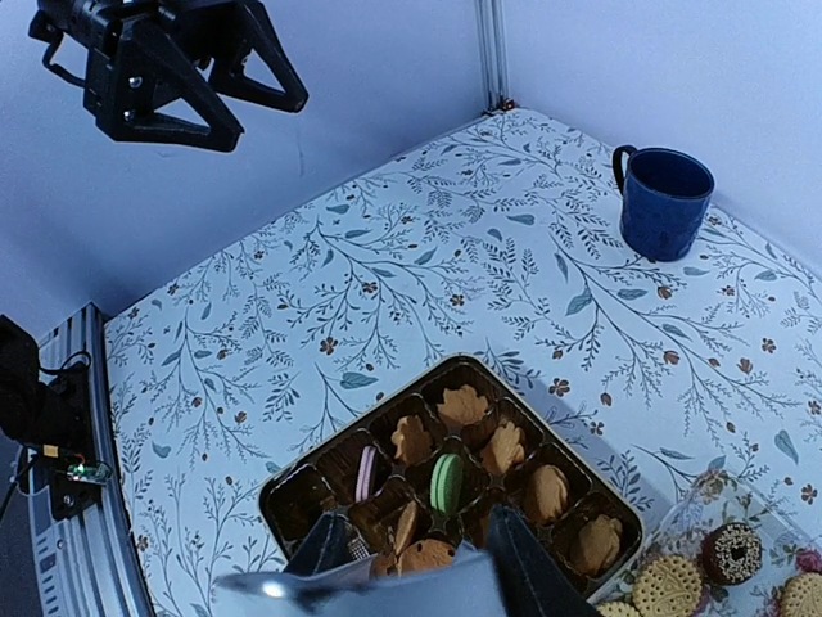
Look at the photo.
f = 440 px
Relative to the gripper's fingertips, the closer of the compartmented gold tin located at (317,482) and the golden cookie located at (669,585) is the compartmented gold tin.
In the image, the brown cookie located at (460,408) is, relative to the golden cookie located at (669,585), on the left.
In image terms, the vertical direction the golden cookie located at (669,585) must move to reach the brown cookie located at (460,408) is up.
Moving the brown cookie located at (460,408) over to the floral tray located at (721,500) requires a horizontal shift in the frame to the right.
